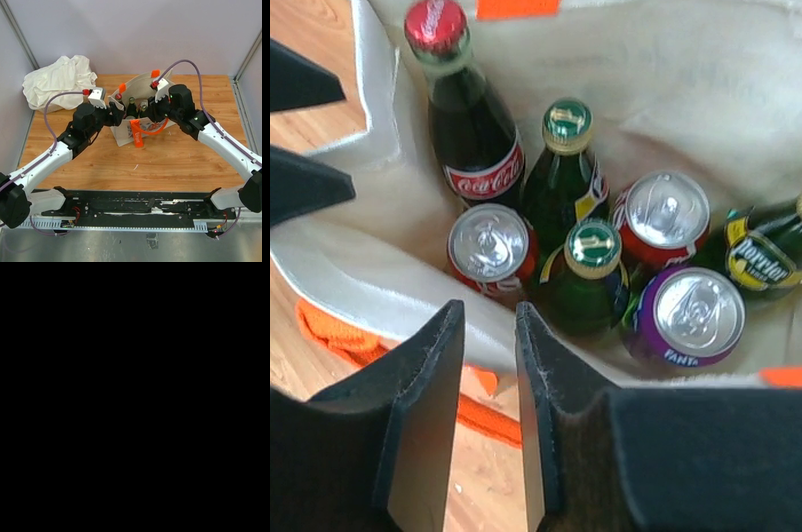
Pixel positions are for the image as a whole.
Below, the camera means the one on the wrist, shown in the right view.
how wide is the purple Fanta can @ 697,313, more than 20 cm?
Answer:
nope
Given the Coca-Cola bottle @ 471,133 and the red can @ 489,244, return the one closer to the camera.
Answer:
the Coca-Cola bottle
